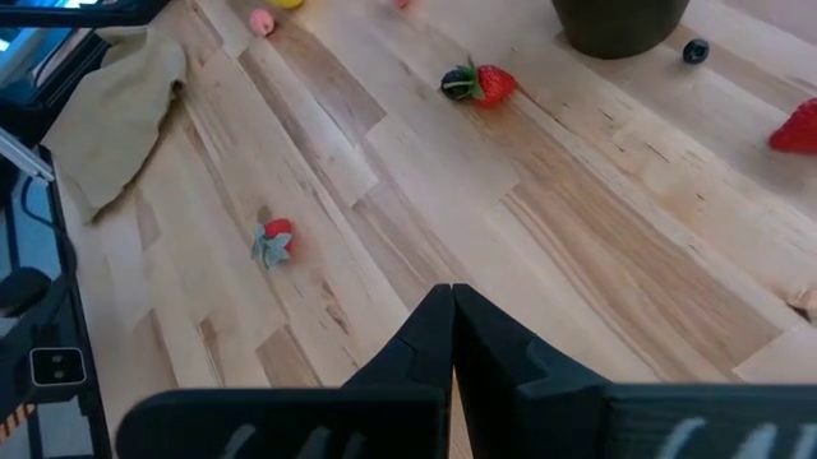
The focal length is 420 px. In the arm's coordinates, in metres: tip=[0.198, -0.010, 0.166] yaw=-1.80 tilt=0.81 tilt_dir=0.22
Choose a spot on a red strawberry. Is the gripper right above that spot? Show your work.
Red strawberry: pixel (793, 139)
Where the gripper would land: (551, 346)
Offset right in the image ≈ 0.149 m
Offset up in the image ≈ 0.112 m
Image right, in the arm's axes = (cos(yaw), sin(yaw)) = (cos(-1.80), sin(-1.80)) = (-0.227, -0.974)
Image up, in the arm's axes = (-sin(yaw), cos(yaw)) = (0.974, -0.227)
Move = offset right * image right + offset up * image up = 0.149 * (-0.227, -0.974) + 0.112 * (0.974, -0.227) = (0.075, -0.171) m
Target = tip + move = (0.198, -0.010) + (0.075, -0.171) = (0.273, -0.181) m
Length of the move = sqrt(0.075^2 + (-0.171)^2) = 0.187 m
Lined up (within 0.02 m)? 0.187 >= 0.02, so no
